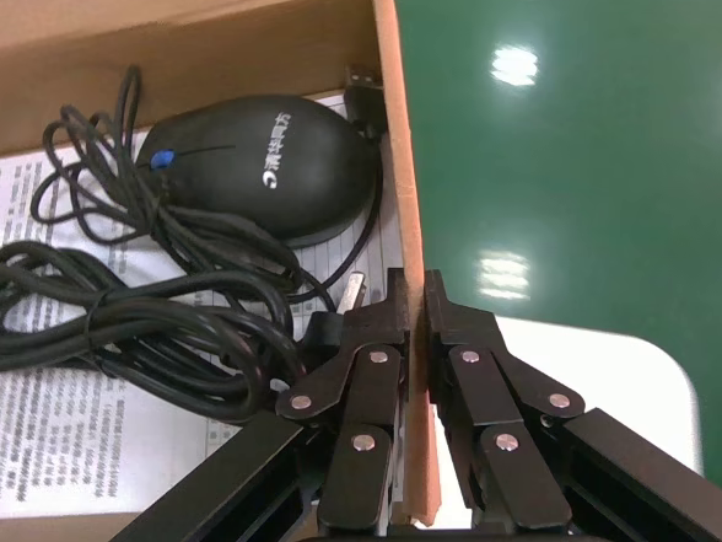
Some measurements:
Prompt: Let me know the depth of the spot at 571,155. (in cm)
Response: 109.2 cm

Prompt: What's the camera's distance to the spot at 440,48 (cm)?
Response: 117.0 cm

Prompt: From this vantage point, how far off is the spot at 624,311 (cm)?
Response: 100.5 cm

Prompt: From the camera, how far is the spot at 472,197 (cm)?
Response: 105.9 cm

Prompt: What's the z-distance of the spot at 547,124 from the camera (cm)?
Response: 111.0 cm

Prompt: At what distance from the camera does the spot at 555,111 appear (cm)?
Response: 112.0 cm

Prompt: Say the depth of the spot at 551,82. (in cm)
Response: 113.8 cm

